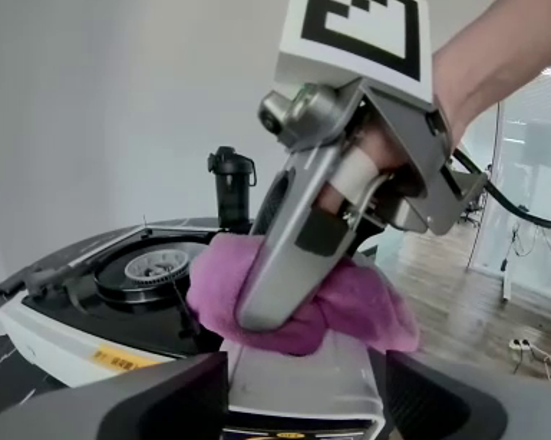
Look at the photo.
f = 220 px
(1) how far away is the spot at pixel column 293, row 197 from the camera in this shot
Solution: The spot at pixel column 293, row 197 sits about 11 centimetres away.
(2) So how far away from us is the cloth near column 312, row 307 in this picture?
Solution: Estimated at 13 centimetres.
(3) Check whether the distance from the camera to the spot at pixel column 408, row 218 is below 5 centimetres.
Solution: No.
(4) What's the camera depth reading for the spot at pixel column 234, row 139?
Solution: Approximately 101 centimetres.
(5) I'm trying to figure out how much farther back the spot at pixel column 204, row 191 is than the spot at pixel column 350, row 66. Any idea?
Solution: The spot at pixel column 204, row 191 is 90 centimetres farther back.
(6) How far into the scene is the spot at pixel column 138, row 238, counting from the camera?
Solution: The spot at pixel column 138, row 238 sits about 27 centimetres away.
